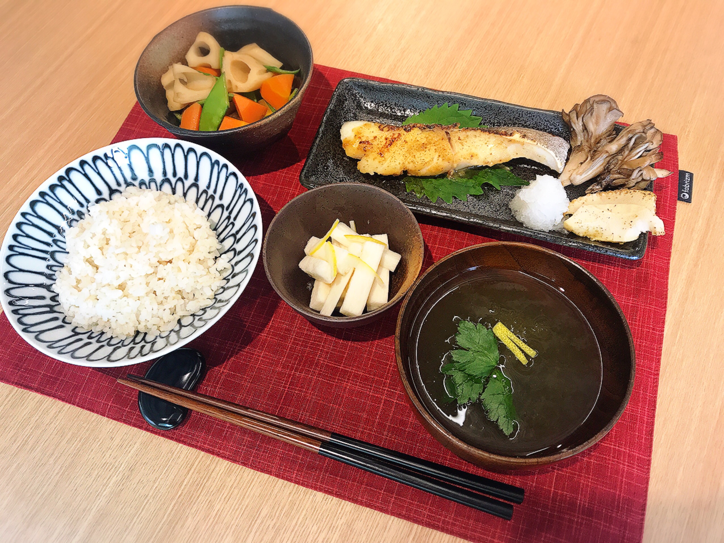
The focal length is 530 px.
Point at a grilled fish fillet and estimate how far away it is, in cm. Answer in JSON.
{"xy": [446, 147], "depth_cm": 35.1}
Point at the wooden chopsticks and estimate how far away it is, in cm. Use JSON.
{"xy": [347, 450], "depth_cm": 26.4}
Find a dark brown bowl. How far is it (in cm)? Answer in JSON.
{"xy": [580, 298], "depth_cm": 28.6}
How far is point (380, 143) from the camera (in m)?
0.35
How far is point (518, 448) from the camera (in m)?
0.26
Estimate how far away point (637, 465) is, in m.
0.27
